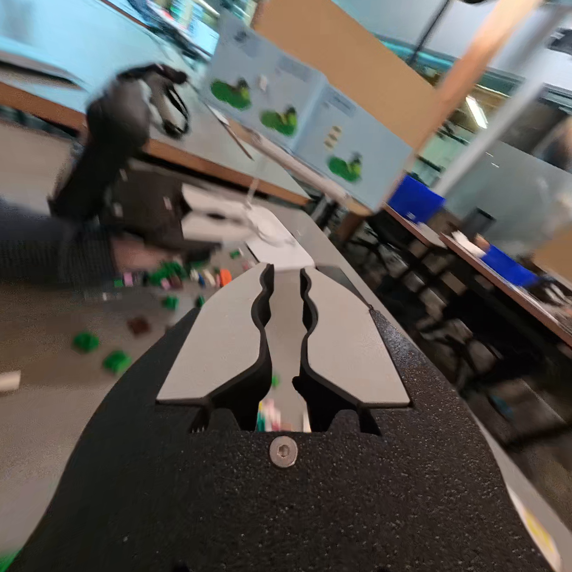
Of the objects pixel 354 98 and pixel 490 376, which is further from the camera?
pixel 490 376

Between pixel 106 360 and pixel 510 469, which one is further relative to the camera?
pixel 510 469

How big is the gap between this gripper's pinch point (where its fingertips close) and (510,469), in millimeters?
556

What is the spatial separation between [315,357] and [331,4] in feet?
1.80

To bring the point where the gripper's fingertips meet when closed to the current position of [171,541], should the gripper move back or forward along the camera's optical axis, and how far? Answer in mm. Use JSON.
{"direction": "back", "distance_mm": 105}

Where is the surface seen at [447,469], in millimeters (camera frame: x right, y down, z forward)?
(34, 39, 50)

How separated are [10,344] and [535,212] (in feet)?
13.44

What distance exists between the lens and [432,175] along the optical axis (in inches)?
141.52

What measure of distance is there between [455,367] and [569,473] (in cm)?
108.9

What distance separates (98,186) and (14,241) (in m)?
0.09

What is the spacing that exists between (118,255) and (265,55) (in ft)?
1.32

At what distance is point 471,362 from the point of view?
199.3 centimetres

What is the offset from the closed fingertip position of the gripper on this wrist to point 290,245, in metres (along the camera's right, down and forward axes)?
(0.010, -0.086, 0.424)

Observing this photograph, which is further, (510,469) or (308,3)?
(510,469)

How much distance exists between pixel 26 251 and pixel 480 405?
271.1 centimetres

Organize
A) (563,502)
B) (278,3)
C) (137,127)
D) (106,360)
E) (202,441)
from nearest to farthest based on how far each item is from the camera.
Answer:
(202,441)
(137,127)
(106,360)
(278,3)
(563,502)

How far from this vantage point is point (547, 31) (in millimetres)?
2596

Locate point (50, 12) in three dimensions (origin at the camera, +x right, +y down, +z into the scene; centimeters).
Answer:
(-76.5, -89.1, 78.1)

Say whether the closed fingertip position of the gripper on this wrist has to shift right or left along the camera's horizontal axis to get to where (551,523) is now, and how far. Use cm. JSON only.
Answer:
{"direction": "right", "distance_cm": 40.0}

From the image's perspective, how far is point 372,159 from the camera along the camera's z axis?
44.6cm

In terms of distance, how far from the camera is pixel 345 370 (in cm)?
7.1

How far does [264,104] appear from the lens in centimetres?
41.0

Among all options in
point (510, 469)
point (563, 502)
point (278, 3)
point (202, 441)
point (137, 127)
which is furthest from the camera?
point (563, 502)

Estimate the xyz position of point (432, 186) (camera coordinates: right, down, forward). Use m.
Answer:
(2.122, -1.436, 3.478)

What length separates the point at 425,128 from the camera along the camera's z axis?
434mm

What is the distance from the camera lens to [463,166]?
320.8 cm

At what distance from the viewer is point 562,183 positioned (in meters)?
2.60
